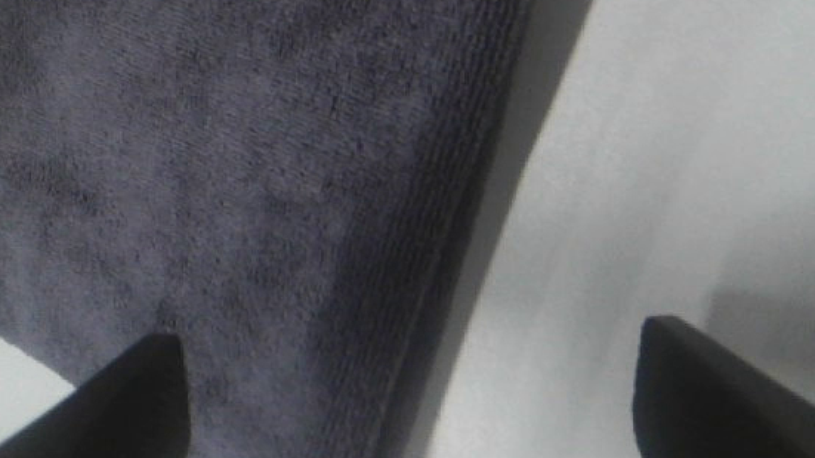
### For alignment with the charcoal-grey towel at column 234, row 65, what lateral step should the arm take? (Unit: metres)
0.037 m to the left

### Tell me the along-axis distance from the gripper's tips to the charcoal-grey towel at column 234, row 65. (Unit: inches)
2.6 in

